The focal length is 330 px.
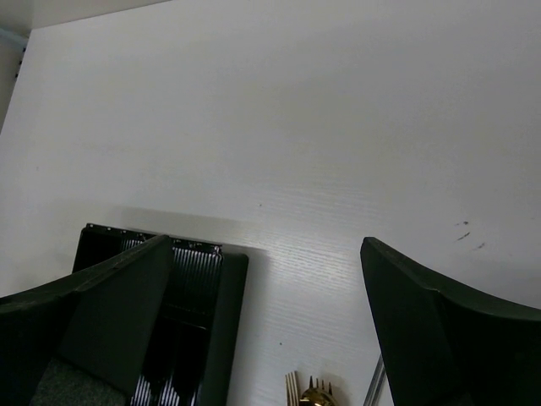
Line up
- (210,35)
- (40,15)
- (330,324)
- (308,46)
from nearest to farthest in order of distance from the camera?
(330,324)
(308,46)
(210,35)
(40,15)

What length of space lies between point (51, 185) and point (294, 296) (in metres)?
0.461

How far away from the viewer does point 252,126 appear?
396 mm

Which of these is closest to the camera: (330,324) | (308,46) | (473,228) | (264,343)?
(473,228)

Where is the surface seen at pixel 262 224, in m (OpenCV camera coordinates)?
(-0.017, 0.026, 0.364)

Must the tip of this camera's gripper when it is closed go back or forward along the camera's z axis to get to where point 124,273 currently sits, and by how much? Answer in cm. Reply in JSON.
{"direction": "back", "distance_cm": 4.5}

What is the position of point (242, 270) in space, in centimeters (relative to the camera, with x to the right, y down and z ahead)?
(-3.8, 7.4, 35.1)

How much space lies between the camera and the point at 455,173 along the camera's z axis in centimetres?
29.4

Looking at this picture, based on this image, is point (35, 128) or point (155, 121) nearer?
point (155, 121)

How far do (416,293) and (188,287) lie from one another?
288 mm

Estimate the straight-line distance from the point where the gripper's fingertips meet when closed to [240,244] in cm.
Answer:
22.7

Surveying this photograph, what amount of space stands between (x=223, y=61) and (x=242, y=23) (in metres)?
0.057

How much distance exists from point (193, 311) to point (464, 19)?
0.390 meters

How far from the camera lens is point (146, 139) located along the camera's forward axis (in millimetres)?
469

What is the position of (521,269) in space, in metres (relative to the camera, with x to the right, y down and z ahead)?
(0.193, 0.054, 0.260)

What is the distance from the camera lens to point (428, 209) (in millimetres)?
297

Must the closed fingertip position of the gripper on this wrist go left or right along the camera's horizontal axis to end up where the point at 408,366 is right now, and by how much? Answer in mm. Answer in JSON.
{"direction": "right", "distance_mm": 43}

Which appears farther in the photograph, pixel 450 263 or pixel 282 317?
pixel 282 317

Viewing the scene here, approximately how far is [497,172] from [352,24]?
219 mm

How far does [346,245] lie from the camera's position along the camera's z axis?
0.322 m

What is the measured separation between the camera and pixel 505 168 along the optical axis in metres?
0.278

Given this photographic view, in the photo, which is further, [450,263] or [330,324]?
[330,324]

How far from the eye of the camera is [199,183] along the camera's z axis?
413 mm

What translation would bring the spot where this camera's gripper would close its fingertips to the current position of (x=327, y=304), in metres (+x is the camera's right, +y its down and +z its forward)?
(0.053, 0.081, 0.169)

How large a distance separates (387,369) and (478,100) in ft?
0.910

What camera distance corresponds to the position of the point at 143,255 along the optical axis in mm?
119

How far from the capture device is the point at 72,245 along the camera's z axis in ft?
1.614
